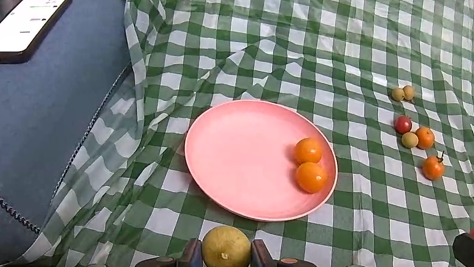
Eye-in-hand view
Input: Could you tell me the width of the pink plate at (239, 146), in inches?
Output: For the pink plate at (239, 146), the width is 7.7 inches.
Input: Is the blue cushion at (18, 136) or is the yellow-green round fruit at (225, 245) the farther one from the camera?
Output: Between the blue cushion at (18, 136) and the yellow-green round fruit at (225, 245), the object deeper in the scene is the blue cushion.
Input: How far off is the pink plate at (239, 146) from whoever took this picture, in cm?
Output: Measured from the camera, the pink plate at (239, 146) is 41.1 centimeters away.
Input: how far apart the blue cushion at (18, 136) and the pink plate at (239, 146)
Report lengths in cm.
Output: The segment joining the blue cushion at (18, 136) and the pink plate at (239, 146) has a length of 27.2 centimeters.
